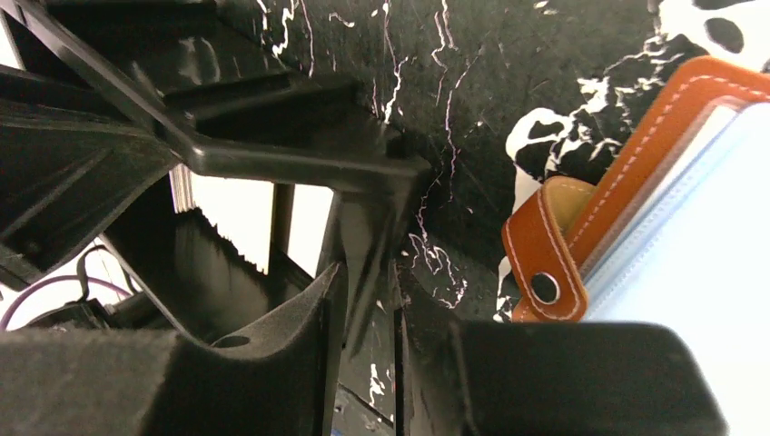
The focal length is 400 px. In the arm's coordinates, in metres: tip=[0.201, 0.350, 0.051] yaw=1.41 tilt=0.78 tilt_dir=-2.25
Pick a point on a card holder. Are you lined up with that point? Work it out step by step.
Card holder: at (709, 81)
Where the gripper would land if lowered vertically: (365, 268)
Error right in the image ≈ 0.080 m
Error up in the image ≈ 0.074 m
Image right, in the arm's axes = (cos(yaw), sin(yaw)) = (cos(1.41), sin(1.41)) = (0.160, 0.987)
Image up, in the arm's axes = (-sin(yaw), cos(yaw)) = (-0.987, 0.160)
Move = error right · image right + error up · image up = 0.080 · (0.160, 0.987) + 0.074 · (-0.987, 0.160) = (-0.060, 0.091) m
Goal = tip + move = (0.201, 0.350) + (-0.060, 0.091) = (0.141, 0.441) m
Length of the move = √((-0.060)² + 0.091²) = 0.109 m
Lined up (within 0.02 m)? 0.109 ≥ 0.02, so no
